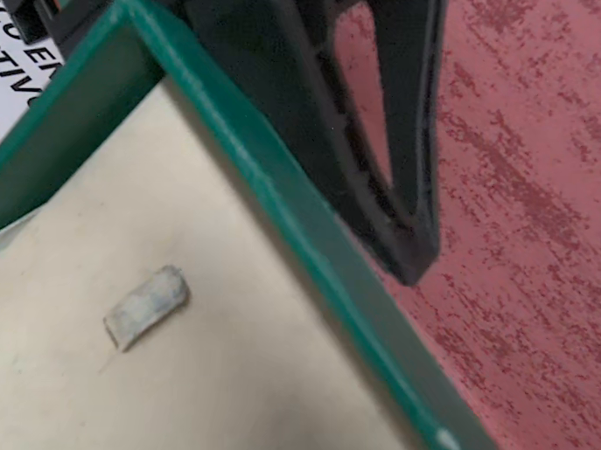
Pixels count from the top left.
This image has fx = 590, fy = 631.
Input: Is the spot at pixel (600, 112) located more distant from the camera compared to the spot at pixel (239, 354)? Yes or no?
Output: yes
Input: camera to the spot at pixel (387, 55) distance pls
[m] Just the number.
Output: 0.141
Input: I want to know how far the spot at pixel (13, 81) is from the camera. [m] Just the number.
Output: 0.286
Input: The spot at pixel (477, 323) closer than the spot at pixel (193, 388)? Yes or no?
Output: no
Input: How far into the scene is the spot at pixel (408, 29), counting from the camera, in m? Just the number.
Output: 0.137
Input: What is the distance between the spot at pixel (13, 81) and the spot at pixel (193, 388), measured point to point, in m? Just the number.
Output: 0.241
Input: Compute the norm of the vector from the spot at pixel (239, 354) to the spot at pixel (408, 29). [m] Just the number.
Output: 0.079
